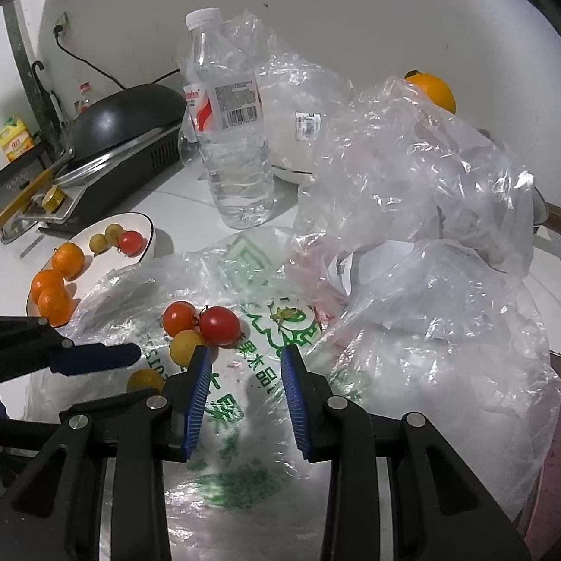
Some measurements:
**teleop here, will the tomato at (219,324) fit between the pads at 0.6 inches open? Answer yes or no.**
No.

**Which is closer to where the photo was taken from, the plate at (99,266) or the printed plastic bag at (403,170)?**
Should be the printed plastic bag.

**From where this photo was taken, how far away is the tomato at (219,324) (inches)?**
It's 6.7 inches away.

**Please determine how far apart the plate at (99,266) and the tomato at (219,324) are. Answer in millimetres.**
About 195 millimetres.

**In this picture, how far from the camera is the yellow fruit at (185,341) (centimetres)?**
16.4 centimetres or so.

